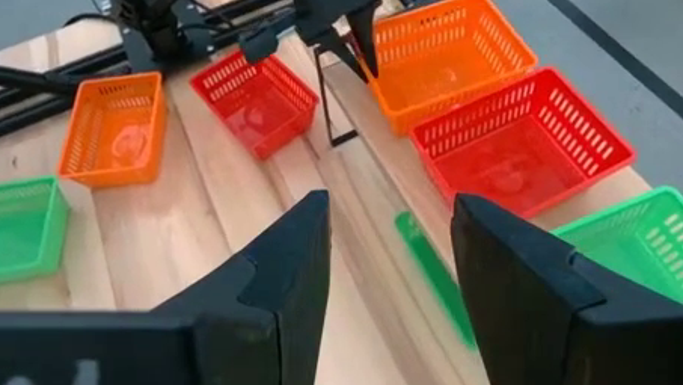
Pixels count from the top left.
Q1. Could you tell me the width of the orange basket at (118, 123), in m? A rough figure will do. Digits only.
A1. 0.12

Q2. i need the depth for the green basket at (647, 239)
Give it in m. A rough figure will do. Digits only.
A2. 0.42

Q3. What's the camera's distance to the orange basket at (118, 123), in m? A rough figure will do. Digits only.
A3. 0.69

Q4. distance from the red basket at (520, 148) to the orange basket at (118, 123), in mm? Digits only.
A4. 543

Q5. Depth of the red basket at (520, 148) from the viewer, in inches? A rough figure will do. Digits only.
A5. 19

